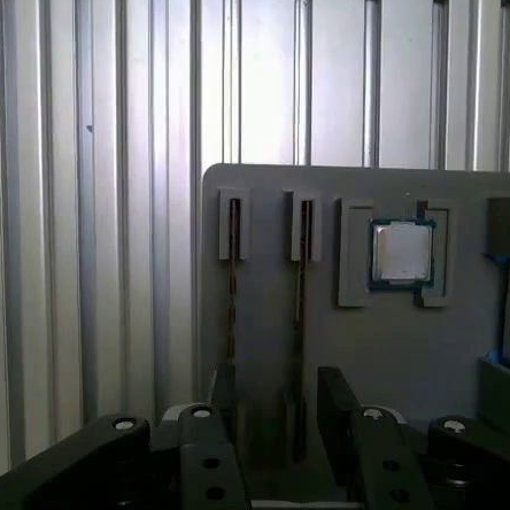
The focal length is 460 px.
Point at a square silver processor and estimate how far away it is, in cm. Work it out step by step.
Position in the image: (401, 242)
Endpoints: (402, 222), (402, 284)
Size in pixels = 284 - 222 = 62 px
Real size: about 3.3 cm
Depth = focal length * real size / size in pixels = 460 * 3.3 / 62 = 24.5 cm
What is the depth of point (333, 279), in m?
0.247
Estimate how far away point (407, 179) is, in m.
0.249
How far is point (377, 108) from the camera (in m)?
0.254
